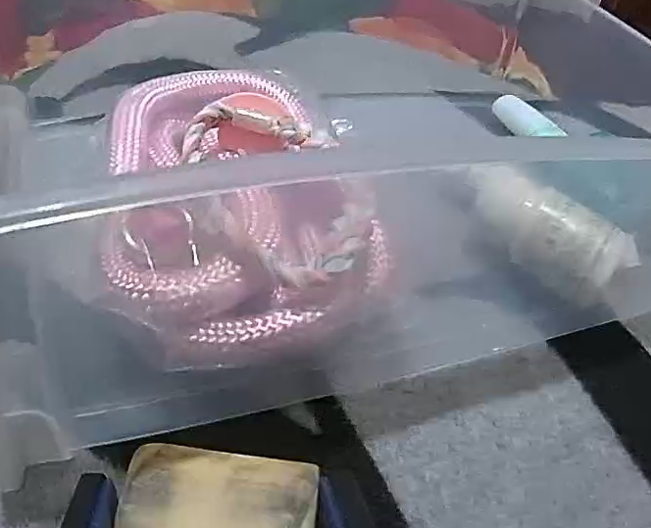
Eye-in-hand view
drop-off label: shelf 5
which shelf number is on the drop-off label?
the label says shelf 5.
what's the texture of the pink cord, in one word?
braided
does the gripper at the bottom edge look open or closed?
can't tell from this view
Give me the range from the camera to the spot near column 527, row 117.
261 millimetres
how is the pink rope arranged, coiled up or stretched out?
coiled up
